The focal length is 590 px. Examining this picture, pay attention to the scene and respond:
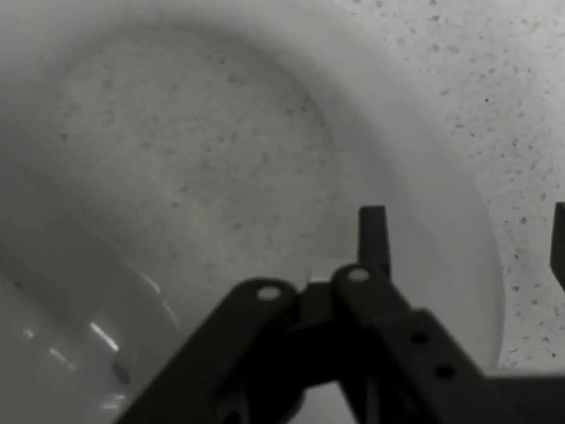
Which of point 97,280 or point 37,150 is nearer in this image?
point 37,150

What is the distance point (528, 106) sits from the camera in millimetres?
196

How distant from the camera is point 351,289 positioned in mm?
117

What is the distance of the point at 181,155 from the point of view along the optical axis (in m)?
0.232

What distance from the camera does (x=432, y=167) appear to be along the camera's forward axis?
215 millimetres

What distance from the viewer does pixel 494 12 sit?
18.1 centimetres

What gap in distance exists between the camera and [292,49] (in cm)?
20.1

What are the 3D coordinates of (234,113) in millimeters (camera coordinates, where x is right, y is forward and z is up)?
(-17, 218, 36)

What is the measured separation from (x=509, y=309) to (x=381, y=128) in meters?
0.101

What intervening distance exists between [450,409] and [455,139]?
0.146 metres

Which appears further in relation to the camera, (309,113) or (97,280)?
(97,280)

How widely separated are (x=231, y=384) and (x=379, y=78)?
132 millimetres

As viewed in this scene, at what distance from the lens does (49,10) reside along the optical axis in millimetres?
206

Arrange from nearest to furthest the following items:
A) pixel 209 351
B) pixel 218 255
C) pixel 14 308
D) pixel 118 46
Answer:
pixel 209 351 < pixel 118 46 < pixel 218 255 < pixel 14 308

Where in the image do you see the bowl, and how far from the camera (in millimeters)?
(408, 152), 213 millimeters

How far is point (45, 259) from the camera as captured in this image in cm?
26.9

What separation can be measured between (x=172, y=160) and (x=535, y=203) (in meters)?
0.141

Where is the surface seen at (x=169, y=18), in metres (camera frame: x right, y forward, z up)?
(-0.038, 0.203, 0.065)
